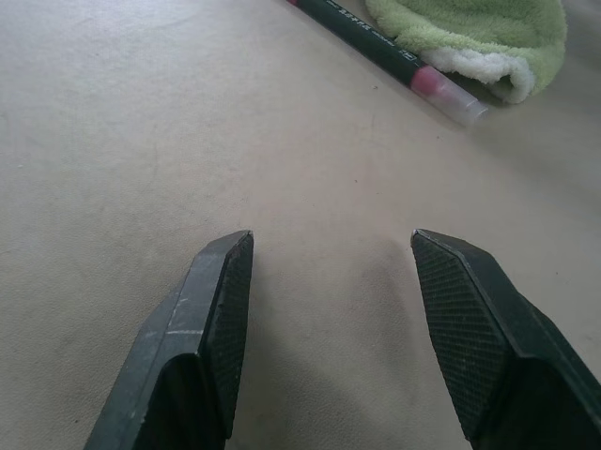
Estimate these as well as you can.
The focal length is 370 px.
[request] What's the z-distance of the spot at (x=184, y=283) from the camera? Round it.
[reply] Close to 3 inches.
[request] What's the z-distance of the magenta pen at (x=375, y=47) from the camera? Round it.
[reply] Close to 6 inches.
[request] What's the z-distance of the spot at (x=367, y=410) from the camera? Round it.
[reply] Close to 4 inches.
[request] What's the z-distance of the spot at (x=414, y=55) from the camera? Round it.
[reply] Close to 6 inches.
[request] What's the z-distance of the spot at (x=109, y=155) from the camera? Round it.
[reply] Close to 5 inches.
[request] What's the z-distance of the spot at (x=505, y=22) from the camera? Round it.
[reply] Close to 7 inches.
